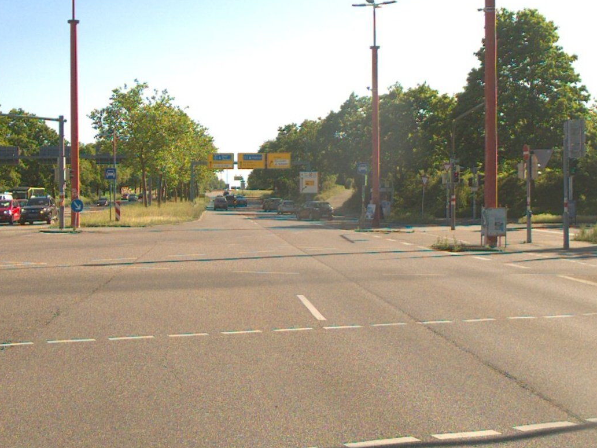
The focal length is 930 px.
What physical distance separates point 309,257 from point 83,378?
1709cm

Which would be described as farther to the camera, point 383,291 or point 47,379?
point 383,291

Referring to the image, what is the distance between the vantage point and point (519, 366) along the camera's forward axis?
9.25 meters

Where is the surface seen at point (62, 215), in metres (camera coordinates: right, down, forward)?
(-11.68, -0.42, 45.61)

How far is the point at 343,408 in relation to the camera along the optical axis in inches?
283

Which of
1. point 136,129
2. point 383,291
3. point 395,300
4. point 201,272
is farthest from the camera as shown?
point 136,129

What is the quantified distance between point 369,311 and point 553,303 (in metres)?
3.47

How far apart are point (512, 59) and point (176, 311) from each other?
58046 mm

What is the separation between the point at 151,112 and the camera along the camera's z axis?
78.7 m

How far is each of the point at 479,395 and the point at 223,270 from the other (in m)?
12.8

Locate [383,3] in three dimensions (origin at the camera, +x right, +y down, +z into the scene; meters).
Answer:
(4.99, -12.38, 55.20)

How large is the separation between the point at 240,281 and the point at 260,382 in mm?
9794

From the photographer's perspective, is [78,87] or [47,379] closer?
[47,379]

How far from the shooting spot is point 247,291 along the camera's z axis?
633 inches

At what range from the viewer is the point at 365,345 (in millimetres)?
10412

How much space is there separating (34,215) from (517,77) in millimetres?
33928

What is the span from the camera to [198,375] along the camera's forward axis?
840 centimetres

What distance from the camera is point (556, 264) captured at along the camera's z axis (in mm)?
23029

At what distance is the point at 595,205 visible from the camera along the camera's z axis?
67195mm

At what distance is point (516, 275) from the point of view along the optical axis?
777 inches

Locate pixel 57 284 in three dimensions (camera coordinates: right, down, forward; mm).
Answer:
(-4339, 1045, 16584)

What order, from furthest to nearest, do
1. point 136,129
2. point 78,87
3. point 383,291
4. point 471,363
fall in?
point 136,129 → point 78,87 → point 383,291 → point 471,363

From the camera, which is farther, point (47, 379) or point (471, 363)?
point (471, 363)
